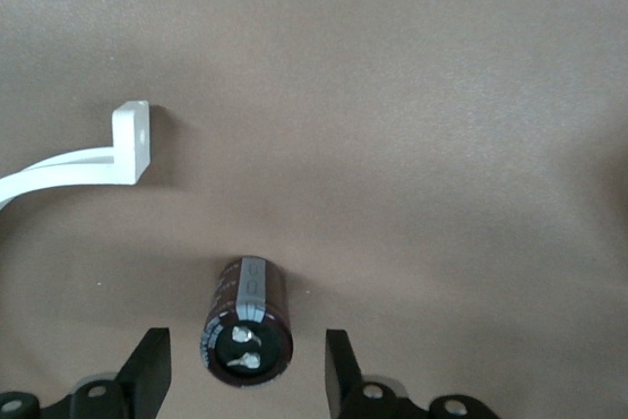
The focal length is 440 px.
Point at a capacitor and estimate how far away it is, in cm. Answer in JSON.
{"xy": [246, 343], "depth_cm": 13.9}
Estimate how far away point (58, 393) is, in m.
0.19
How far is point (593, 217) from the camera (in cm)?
17.9
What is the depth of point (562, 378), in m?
0.20
